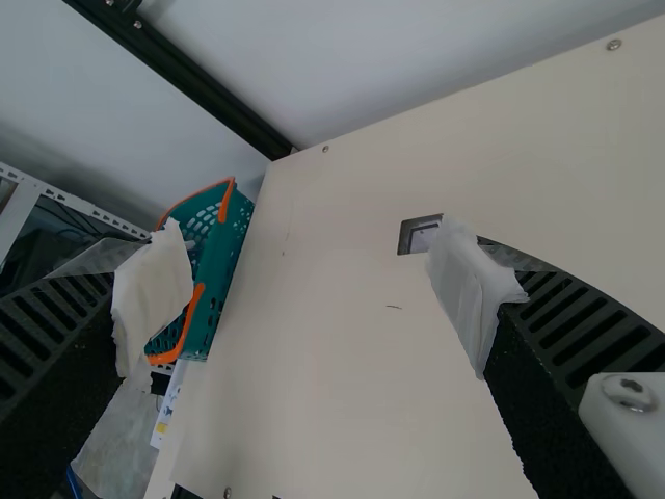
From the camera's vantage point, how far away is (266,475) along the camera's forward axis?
525 mm

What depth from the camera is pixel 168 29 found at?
0.662 meters

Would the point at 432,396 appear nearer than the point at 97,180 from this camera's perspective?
Yes

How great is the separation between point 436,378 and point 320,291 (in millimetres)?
226

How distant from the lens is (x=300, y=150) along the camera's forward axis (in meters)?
0.881

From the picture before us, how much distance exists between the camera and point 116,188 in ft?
4.256

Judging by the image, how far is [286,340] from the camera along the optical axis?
605mm

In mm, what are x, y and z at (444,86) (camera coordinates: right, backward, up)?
(174, -638, 255)

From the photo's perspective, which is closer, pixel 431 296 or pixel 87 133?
pixel 431 296

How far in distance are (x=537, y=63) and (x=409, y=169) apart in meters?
0.205

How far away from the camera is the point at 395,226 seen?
21.86 inches

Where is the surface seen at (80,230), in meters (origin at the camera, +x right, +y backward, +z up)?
(-0.803, -1.284, 0.059)

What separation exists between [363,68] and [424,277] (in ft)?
1.191

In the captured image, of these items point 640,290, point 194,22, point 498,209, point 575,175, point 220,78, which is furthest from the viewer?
point 220,78

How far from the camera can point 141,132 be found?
3.146ft

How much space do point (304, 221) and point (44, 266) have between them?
92.3 centimetres

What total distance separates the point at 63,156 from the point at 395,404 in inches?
47.27

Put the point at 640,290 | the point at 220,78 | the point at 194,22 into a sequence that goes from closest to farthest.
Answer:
the point at 640,290 → the point at 194,22 → the point at 220,78

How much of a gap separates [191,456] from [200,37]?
67.4 centimetres

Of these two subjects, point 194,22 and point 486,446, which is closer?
point 486,446

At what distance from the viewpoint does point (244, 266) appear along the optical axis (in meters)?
0.761

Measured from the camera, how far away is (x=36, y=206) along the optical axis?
1.153 m

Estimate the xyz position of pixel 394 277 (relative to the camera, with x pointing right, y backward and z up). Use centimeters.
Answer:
(7.8, -52.1, -3.6)
